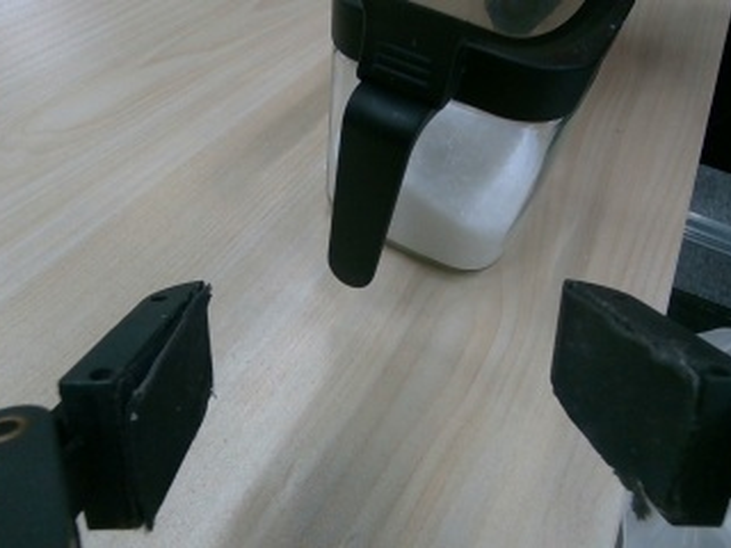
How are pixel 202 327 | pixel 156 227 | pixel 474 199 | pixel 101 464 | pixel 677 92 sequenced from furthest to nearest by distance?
pixel 677 92
pixel 156 227
pixel 474 199
pixel 202 327
pixel 101 464

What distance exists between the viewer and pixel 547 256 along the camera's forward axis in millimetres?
195

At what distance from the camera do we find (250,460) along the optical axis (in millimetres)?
137

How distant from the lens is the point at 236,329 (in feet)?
0.533

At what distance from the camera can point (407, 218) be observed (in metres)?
0.174

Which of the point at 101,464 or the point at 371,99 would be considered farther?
the point at 371,99

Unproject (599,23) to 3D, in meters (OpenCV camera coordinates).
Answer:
(0.063, -0.067, 0.135)

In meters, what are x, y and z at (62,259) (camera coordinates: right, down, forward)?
(-0.108, -0.005, 0.172)

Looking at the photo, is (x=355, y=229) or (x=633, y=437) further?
(x=355, y=229)

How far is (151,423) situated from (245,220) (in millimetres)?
130

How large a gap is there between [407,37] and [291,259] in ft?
0.301

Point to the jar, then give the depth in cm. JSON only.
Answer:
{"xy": [455, 195], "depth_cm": 16.4}

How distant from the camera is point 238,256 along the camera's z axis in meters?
0.181

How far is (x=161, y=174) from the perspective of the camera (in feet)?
0.664

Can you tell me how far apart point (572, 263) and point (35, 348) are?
0.190 meters

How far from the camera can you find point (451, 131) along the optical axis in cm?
14.7

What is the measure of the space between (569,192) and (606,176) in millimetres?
24

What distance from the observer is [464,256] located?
7.04 inches
